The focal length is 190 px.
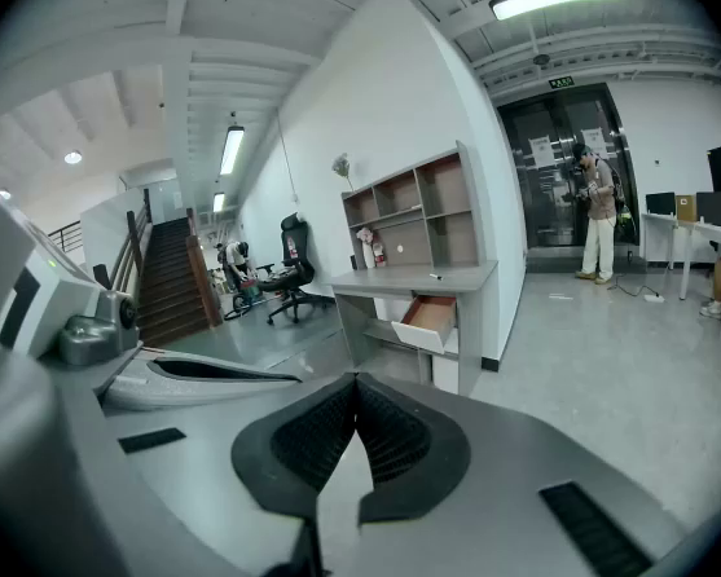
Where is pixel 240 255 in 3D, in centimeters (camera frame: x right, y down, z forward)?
(-217.2, -58.0, 314.7)

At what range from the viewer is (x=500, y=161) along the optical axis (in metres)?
1.17

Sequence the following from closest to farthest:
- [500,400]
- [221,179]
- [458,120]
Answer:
[458,120]
[500,400]
[221,179]

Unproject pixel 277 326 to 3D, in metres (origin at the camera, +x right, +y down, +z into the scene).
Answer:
(-0.898, 0.422, 2.011)

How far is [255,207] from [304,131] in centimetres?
219.5

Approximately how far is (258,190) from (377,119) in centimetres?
275.9

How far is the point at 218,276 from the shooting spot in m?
3.69

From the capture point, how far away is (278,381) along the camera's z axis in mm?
107

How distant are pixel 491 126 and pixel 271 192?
2848 millimetres

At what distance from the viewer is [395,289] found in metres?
0.85

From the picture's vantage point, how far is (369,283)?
1012 millimetres

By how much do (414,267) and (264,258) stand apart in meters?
3.45

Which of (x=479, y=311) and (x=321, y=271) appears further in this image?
(x=321, y=271)

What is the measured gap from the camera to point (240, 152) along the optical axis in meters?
2.48

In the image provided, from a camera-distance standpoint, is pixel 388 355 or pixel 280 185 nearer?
pixel 388 355

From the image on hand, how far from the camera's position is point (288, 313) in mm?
2329

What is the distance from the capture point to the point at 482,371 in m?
1.10

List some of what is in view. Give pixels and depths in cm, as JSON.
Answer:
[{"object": "drawer", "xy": [431, 320], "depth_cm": 78.6}]
